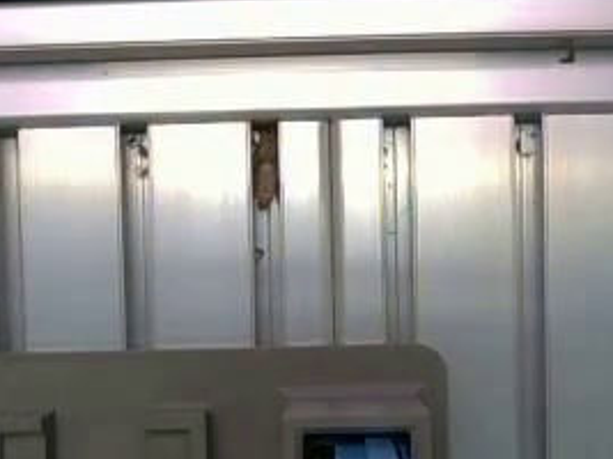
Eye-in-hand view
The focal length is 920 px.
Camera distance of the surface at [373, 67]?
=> I'd estimate 28 centimeters.
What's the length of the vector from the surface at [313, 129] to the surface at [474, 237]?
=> approx 6 centimeters
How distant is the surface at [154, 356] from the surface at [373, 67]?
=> Approximately 11 centimeters.
